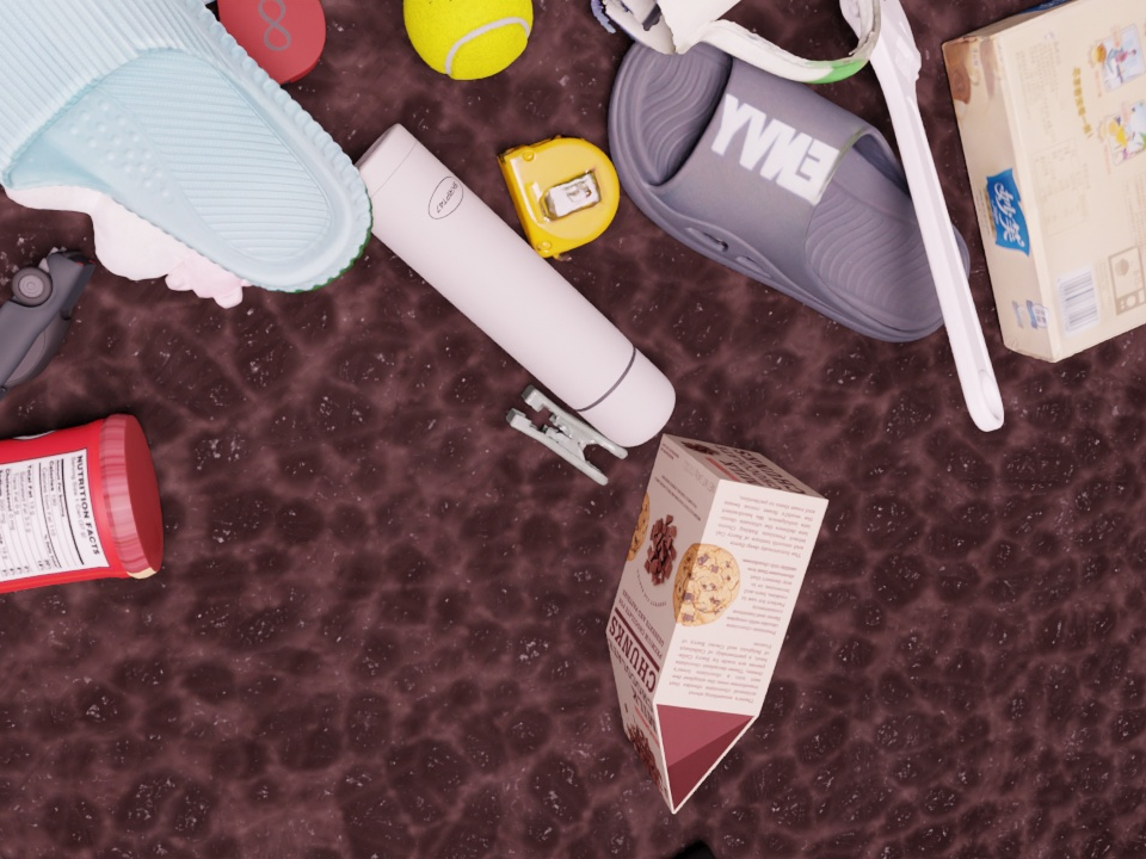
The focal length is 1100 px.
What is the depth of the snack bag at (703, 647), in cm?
67.5
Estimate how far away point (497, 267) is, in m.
0.587
